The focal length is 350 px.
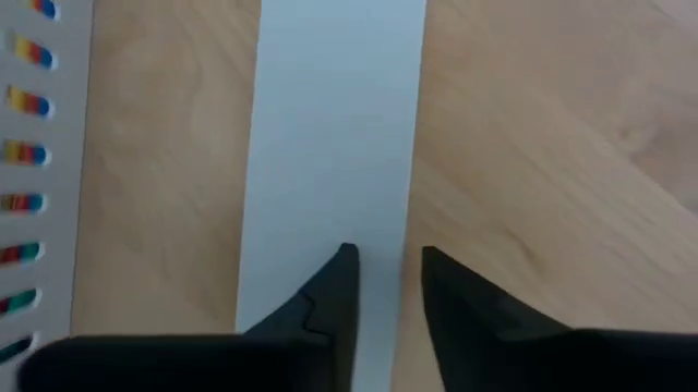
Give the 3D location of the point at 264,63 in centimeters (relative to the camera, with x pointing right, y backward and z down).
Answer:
(-2.9, -11.7, -4.4)

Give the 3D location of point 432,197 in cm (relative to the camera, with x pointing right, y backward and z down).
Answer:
(2.9, -12.6, 0.0)

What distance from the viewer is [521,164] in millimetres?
124

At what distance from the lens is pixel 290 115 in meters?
0.111

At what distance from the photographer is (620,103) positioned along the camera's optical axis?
122 mm

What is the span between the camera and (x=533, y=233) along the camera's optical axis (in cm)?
12.6

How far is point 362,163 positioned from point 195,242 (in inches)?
2.57

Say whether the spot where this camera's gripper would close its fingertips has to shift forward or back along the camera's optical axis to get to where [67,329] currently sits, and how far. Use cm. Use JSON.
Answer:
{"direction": "forward", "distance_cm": 2.1}

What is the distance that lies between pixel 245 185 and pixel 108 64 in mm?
65

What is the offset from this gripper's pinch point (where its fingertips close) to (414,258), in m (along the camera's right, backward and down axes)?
(0.012, -0.016, 0.003)

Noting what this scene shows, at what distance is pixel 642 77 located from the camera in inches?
4.76

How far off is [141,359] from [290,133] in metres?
0.084

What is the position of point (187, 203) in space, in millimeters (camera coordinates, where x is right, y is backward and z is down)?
(-57, -124, 2)

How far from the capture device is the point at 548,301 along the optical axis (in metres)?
0.128

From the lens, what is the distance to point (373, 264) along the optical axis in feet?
0.378

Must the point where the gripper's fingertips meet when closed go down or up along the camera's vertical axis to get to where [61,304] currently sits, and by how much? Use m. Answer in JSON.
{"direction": "down", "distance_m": 0.020}

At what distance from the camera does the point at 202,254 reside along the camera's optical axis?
12.5 cm

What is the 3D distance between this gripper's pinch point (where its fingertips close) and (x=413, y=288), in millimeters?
24

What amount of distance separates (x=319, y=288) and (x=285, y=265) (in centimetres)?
4.3

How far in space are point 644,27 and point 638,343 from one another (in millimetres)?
131

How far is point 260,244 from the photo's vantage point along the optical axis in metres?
0.115

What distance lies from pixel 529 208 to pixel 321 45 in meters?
0.091
